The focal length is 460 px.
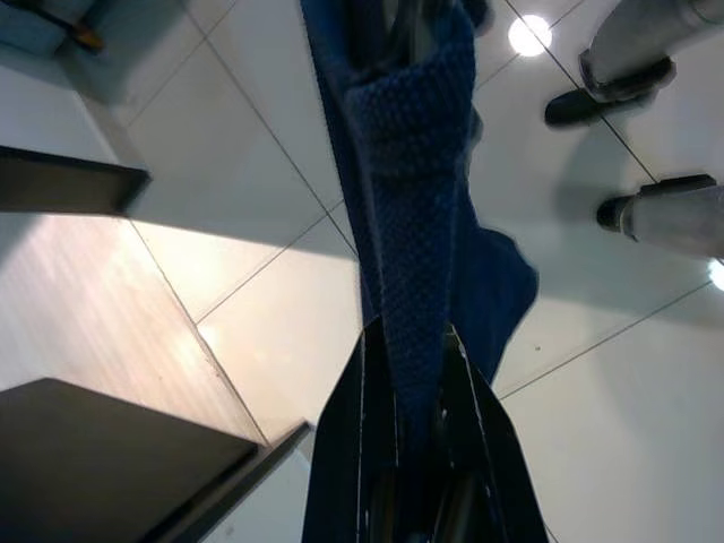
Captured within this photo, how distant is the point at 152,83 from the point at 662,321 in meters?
1.164

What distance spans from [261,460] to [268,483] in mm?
43

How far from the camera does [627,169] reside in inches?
31.62

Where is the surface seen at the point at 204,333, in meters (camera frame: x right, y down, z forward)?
(-0.380, 0.150, 1.078)

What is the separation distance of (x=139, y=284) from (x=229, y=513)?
575 mm

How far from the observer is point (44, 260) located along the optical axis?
113.9 cm

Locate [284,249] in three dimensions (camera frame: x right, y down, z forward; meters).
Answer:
(-0.177, -0.044, 1.005)

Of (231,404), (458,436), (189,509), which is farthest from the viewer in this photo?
(231,404)

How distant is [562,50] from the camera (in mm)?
812

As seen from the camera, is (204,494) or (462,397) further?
(204,494)

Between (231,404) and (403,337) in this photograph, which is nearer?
(403,337)

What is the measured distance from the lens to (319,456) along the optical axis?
0.069 m

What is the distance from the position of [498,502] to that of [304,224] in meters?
0.947

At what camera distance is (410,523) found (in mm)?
67

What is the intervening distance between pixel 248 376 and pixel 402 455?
3.436 feet

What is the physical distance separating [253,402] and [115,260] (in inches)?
18.73

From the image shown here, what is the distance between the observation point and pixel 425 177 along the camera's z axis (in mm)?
61

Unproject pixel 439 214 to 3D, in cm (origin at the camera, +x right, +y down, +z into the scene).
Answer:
(1.0, -0.7, 6.1)

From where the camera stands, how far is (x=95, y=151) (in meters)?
1.005

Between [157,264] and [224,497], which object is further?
[157,264]

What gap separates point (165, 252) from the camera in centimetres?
108.0

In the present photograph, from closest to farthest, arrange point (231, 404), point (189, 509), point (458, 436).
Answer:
1. point (458, 436)
2. point (189, 509)
3. point (231, 404)

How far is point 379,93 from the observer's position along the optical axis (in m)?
0.062
